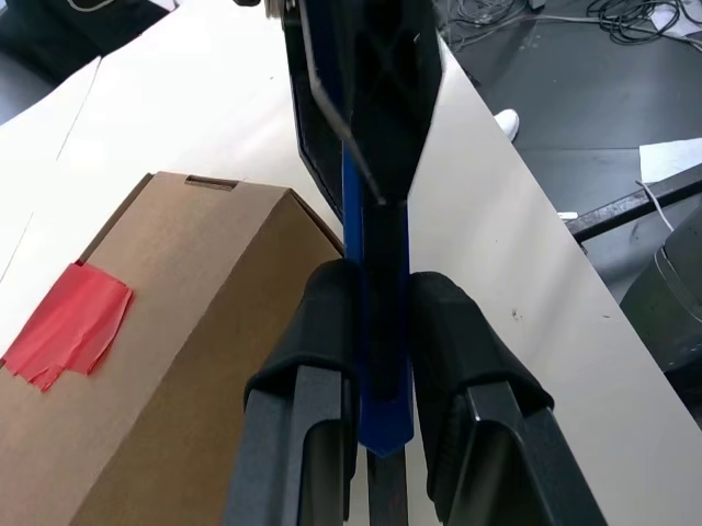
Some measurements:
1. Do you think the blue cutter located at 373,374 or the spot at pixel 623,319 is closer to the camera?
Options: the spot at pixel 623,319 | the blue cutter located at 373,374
the blue cutter located at 373,374
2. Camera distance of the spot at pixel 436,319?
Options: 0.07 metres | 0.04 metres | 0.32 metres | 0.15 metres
0.07 metres
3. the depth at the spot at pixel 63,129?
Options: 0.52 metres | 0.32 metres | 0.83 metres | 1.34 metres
0.52 metres
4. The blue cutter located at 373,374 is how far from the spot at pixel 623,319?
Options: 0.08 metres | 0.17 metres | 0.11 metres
0.11 metres
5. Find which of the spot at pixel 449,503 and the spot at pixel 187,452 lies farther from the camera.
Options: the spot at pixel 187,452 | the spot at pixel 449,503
the spot at pixel 187,452
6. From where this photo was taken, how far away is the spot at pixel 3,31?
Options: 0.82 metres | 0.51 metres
0.82 metres
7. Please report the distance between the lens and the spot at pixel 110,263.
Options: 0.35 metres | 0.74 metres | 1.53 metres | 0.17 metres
0.17 metres
